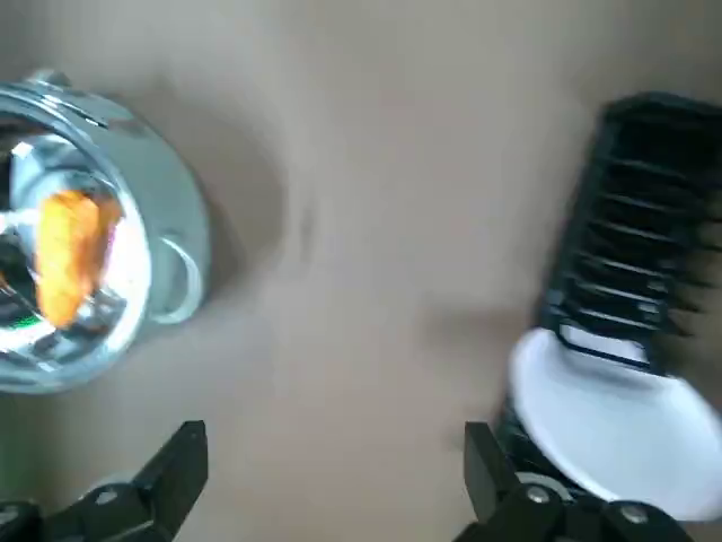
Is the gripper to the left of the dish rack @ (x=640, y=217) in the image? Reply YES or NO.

YES

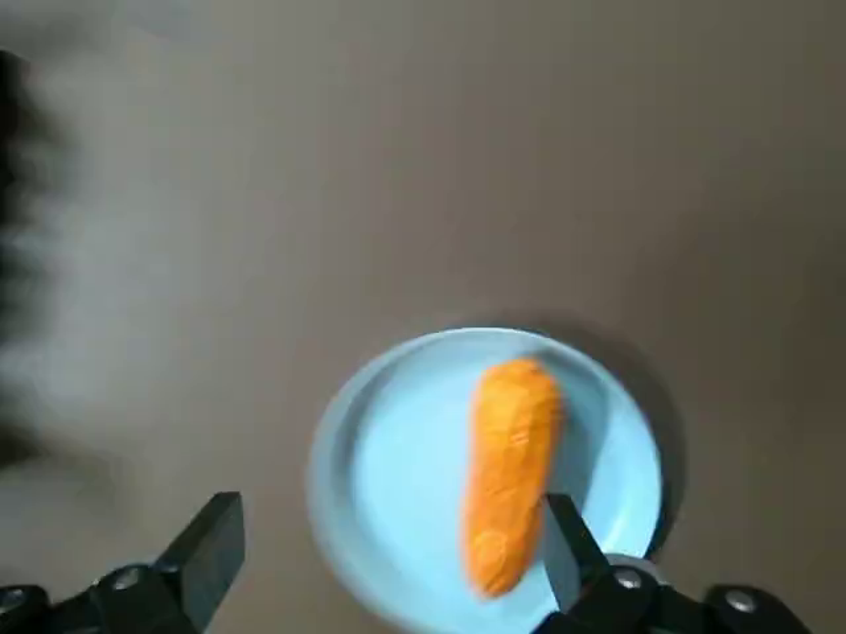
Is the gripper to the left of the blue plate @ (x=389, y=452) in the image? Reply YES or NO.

NO

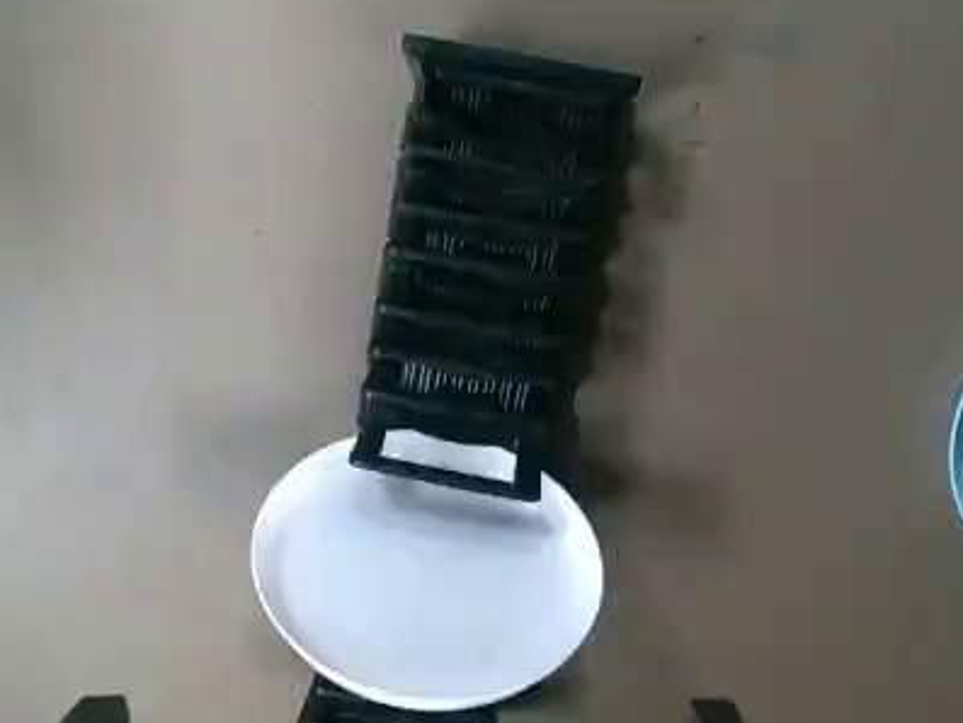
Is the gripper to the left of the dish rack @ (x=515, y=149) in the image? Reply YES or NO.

YES

